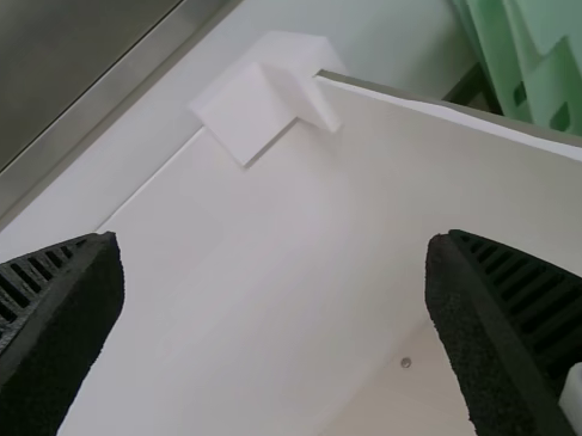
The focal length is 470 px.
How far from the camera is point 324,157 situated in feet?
1.446

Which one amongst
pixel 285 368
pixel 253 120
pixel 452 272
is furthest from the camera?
pixel 285 368

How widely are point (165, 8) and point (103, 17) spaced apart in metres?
0.056

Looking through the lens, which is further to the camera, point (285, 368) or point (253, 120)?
point (285, 368)

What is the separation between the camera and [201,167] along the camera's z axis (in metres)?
0.395

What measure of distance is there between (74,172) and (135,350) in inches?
7.11

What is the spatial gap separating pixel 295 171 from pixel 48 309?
1.178 feet

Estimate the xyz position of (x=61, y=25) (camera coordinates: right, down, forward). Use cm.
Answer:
(-20.1, -16.9, 41.5)

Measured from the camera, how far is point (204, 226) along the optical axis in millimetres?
419

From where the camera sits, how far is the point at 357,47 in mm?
545

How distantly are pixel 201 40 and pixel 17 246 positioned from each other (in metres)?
0.271

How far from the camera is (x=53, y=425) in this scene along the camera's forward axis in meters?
0.084

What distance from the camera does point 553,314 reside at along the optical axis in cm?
7.9

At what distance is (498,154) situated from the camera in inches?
8.08

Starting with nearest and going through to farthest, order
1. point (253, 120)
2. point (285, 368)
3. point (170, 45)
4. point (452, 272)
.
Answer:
point (452, 272), point (253, 120), point (170, 45), point (285, 368)

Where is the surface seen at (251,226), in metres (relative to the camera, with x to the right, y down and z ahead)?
(-0.036, 0.008, 0.440)

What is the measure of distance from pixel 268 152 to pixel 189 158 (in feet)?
0.229

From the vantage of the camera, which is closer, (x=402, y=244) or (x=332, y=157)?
(x=332, y=157)

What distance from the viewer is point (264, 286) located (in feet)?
1.559

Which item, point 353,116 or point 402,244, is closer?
point 353,116

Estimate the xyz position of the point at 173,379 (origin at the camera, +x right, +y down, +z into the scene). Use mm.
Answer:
(-116, 160, 470)

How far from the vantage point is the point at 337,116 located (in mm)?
341

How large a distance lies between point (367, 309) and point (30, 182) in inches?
14.99
